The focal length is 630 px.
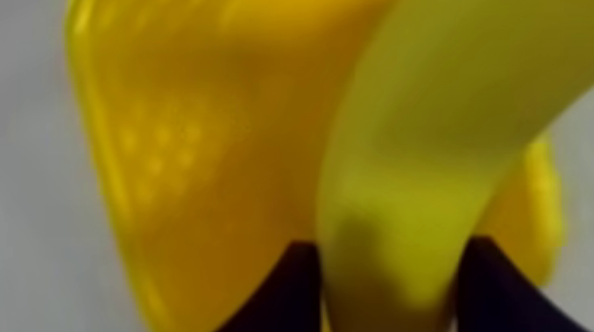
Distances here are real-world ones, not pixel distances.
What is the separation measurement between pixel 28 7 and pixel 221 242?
0.26 meters

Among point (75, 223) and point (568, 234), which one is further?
point (75, 223)

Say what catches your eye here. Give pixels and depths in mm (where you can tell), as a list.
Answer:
- basket [210, 76]: 353 mm
- banana [517, 76]

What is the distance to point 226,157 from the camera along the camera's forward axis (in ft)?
1.16

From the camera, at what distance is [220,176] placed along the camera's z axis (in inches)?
13.72

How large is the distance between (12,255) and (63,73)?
154 millimetres

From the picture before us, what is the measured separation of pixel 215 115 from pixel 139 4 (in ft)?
0.26

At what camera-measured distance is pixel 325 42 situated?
1.125 ft

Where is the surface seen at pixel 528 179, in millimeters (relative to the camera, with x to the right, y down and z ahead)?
(81, 5, 209)

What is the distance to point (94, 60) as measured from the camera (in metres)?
0.29

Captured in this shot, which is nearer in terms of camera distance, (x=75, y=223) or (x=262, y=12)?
(x=262, y=12)

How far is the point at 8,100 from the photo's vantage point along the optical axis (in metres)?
0.45

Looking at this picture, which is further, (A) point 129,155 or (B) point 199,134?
(B) point 199,134

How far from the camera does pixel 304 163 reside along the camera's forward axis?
1.160 ft

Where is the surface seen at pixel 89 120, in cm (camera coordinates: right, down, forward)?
(-9.9, -2.1, 28.4)

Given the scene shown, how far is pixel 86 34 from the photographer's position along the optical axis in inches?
11.08

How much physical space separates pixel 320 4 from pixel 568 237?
0.622 ft

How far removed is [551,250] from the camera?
21.1 cm
